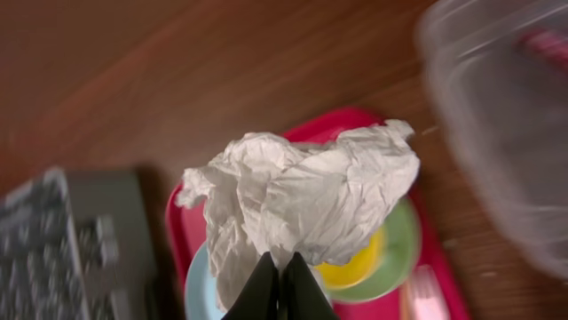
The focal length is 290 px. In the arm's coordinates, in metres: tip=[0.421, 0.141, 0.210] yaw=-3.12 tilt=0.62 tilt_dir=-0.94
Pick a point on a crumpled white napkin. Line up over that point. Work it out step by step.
Crumpled white napkin: at (302, 192)
Going straight down, the gripper lands at: (302, 249)
Gap right in the image: about -0.001 m
Gap up in the image: about 0.023 m
Image right, in the arm's axes = (cos(yaw), sin(yaw)) = (cos(-3.12), sin(-3.12)) = (-1.000, -0.022)
Image up, in the arm's axes = (-sin(yaw), cos(yaw)) = (0.022, -1.000)
Move = gap right * image right + gap up * image up = -0.001 * (-1.000, -0.022) + 0.023 * (0.022, -1.000) = (0.002, -0.023) m
Goal = tip + move = (0.421, 0.141) + (0.002, -0.023) = (0.423, 0.118) m
Length of the move = sqrt(0.002^2 + (-0.023)^2) = 0.023 m
Lined up to begin with (within 0.02 m)? 0.023 >= 0.02, so no
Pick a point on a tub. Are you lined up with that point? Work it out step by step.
Tub: at (541, 44)
Going straight down, the gripper lands at: (302, 249)
Gap right in the image: about 0.150 m
Gap up in the image: about 0.143 m
Image right, in the arm's axes = (cos(yaw), sin(yaw)) = (cos(-3.12), sin(-3.12)) = (-1.000, -0.022)
Image up, in the arm's axes = (-sin(yaw), cos(yaw)) = (0.022, -1.000)
Move = gap right * image right + gap up * image up = 0.150 * (-1.000, -0.022) + 0.143 * (0.022, -1.000) = (-0.147, -0.146) m
Goal = tip + move = (0.421, 0.141) + (-0.147, -0.146) = (0.274, -0.005) m
Length of the move = sqrt((-0.147)^2 + (-0.146)^2) = 0.207 m
Lined up (within 0.02 m)? 0.207 >= 0.02, so no
